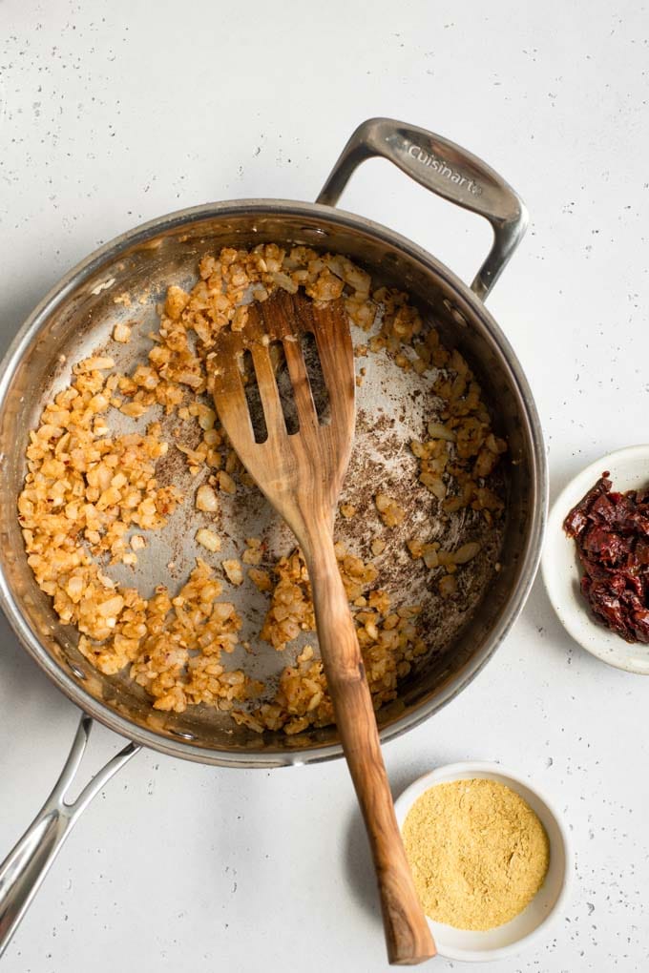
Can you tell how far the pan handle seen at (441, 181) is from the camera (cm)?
59.5 cm.
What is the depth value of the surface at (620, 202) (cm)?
68.3 cm.
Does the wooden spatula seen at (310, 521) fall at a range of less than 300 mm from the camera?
No.
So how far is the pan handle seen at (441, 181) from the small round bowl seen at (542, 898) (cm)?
34.5 cm.
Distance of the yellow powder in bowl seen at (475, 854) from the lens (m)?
0.667 m.
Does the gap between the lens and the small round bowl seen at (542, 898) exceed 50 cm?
Yes.
